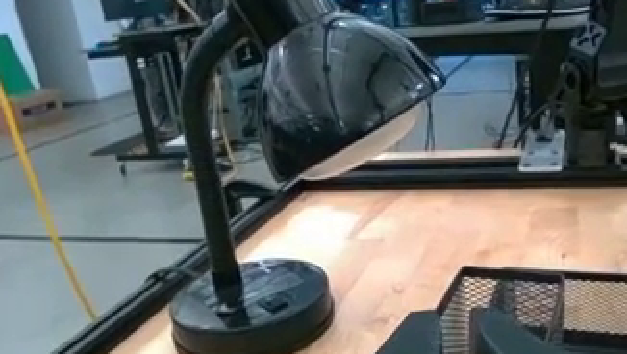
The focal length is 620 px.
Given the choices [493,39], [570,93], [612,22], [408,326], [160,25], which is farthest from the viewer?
[160,25]

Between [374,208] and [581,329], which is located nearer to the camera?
[581,329]

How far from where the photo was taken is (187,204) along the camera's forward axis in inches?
143.36

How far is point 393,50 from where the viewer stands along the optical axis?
1.174 feet

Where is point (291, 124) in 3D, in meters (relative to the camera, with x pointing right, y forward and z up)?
(-0.011, 0.357, 0.029)

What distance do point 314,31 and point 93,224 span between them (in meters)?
3.450

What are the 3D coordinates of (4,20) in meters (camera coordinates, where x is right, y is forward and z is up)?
(-2.656, 5.858, 1.349)

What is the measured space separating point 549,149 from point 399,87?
478 millimetres

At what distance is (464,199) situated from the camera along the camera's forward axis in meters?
0.709

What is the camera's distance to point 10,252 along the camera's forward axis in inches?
132.32

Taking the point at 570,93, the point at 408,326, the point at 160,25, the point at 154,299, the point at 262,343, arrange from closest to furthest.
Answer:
the point at 408,326 < the point at 262,343 < the point at 154,299 < the point at 570,93 < the point at 160,25

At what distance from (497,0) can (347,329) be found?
1.151 meters

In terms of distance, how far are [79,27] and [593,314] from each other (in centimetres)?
629.0

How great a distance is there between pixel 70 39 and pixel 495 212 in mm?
6131

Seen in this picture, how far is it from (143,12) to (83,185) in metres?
1.273

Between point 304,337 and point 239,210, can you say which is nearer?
point 304,337

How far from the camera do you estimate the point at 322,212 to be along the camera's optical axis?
2.416 ft

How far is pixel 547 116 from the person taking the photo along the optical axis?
810 millimetres

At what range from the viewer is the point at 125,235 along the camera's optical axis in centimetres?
328.2

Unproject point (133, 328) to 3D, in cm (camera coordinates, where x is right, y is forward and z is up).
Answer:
(-14.5, 52.0, -12.4)

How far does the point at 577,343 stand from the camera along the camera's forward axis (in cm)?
38.5

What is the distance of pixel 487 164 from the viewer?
0.775 metres

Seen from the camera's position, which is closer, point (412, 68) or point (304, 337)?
point (412, 68)
